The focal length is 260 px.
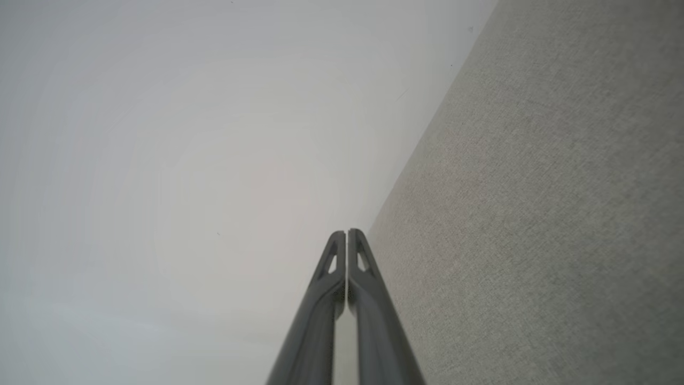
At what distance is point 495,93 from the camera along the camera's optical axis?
25.4 centimetres

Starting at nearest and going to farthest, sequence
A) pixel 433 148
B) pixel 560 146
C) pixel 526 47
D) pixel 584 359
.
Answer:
pixel 584 359, pixel 560 146, pixel 526 47, pixel 433 148

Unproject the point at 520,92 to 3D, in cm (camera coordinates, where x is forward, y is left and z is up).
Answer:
(22.3, -15.5, 8.6)

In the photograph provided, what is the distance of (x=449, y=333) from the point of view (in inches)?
8.45

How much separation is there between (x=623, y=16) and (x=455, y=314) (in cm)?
23.8

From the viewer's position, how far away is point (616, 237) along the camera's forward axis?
13.0 centimetres

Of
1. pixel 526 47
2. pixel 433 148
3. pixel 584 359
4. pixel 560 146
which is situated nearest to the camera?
pixel 584 359

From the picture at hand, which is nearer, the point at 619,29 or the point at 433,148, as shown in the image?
the point at 619,29

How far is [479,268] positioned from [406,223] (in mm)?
139

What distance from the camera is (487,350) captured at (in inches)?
7.11

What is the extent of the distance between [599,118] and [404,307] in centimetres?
23.2

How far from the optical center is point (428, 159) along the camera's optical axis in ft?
1.129

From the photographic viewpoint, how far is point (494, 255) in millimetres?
197

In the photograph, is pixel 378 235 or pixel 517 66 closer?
pixel 517 66

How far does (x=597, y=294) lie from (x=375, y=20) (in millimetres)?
523

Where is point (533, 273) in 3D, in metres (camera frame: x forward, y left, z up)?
(0.166, -0.124, -0.052)

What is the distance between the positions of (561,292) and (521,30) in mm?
244

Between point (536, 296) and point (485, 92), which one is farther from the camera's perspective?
point (485, 92)

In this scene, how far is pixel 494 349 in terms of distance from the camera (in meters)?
0.176

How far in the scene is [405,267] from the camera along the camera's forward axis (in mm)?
309

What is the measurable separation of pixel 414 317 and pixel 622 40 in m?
0.267

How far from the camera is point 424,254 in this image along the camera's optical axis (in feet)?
0.922

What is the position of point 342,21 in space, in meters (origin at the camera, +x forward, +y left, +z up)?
(0.478, -0.003, 0.315)
